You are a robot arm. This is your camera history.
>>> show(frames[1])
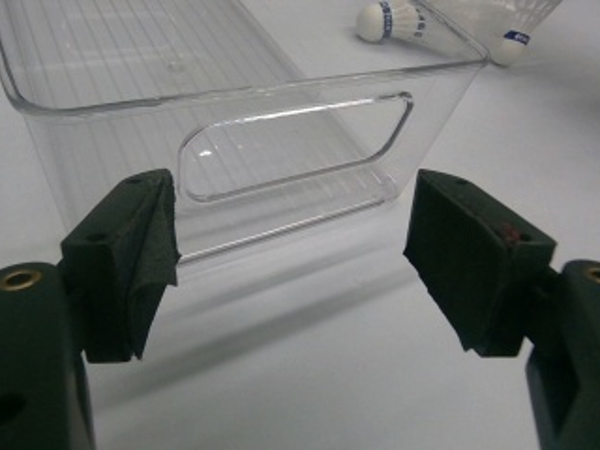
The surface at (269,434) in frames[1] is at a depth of 4.9in.
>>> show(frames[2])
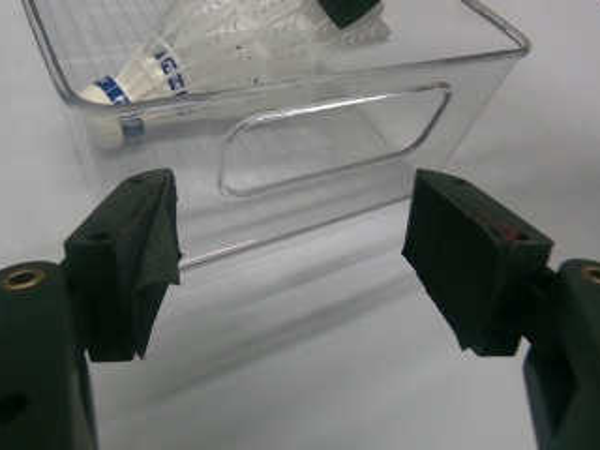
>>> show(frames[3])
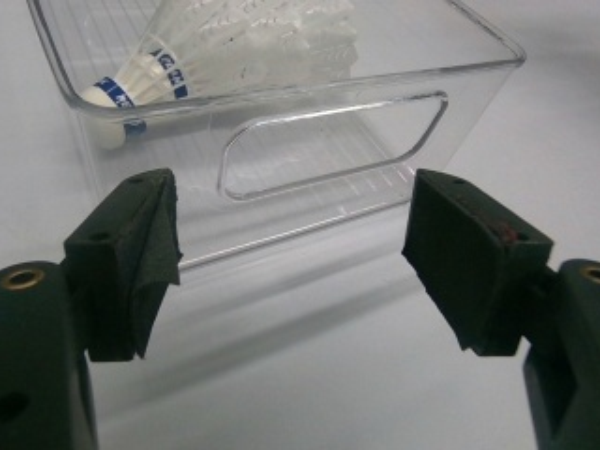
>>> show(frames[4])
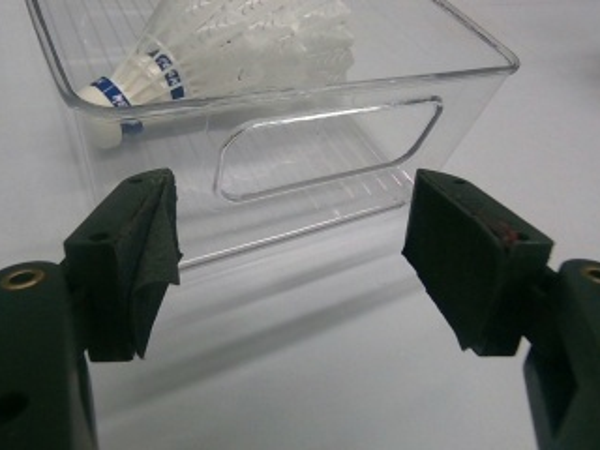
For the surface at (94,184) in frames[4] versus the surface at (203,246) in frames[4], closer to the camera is the surface at (94,184) in frames[4].
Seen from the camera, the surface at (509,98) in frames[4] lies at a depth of 12.2in.
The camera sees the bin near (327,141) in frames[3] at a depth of 8.5in.
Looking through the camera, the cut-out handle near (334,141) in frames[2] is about 8.4in away.
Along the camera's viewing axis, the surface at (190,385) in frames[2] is 4.9in out.
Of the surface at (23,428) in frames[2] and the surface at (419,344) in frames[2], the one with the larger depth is the surface at (419,344) in frames[2].
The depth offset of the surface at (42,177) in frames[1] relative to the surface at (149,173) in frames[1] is 2.3in.
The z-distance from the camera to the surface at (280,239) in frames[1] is 6.8in.
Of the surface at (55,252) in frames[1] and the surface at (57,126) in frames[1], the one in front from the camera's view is the surface at (57,126) in frames[1].
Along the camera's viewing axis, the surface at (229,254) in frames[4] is 6.3in out.
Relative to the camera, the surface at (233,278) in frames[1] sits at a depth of 6.2in.
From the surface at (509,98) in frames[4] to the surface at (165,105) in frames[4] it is 11.6in.
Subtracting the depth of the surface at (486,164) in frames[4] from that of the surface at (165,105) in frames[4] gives -6.2in.
